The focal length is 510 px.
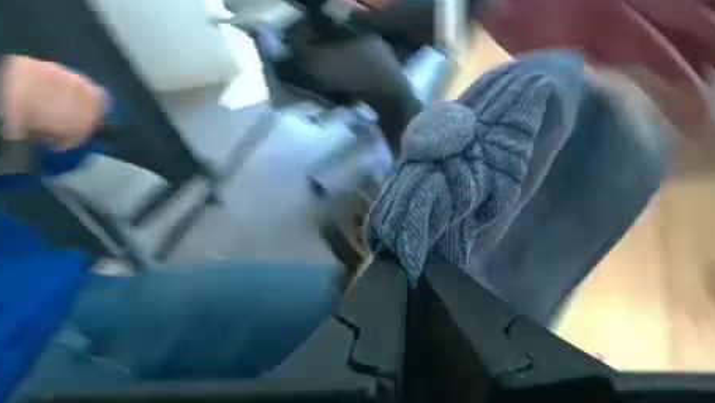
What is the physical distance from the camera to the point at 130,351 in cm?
74.6

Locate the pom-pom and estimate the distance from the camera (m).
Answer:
(449,135), 0.112 m

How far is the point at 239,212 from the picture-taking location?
214.0 centimetres

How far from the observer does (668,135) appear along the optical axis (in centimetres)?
37.6

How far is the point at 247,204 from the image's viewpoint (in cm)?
215.6

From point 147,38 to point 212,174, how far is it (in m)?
1.30

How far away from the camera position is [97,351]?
0.74m

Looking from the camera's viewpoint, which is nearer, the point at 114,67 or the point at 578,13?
the point at 578,13

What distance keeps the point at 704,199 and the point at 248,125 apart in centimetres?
251.9

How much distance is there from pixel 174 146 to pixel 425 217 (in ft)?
7.80

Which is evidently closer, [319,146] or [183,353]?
[183,353]

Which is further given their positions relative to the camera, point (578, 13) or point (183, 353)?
point (183, 353)

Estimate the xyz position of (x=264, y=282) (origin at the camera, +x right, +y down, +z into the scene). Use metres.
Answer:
(-0.140, 0.121, 0.779)

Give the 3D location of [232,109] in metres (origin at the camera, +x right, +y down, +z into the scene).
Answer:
(-0.720, -0.531, 2.951)

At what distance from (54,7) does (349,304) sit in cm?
222.7

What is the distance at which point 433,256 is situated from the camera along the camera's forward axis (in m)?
0.10

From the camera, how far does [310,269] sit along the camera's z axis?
78.9 cm

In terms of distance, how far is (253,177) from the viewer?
7.564 ft
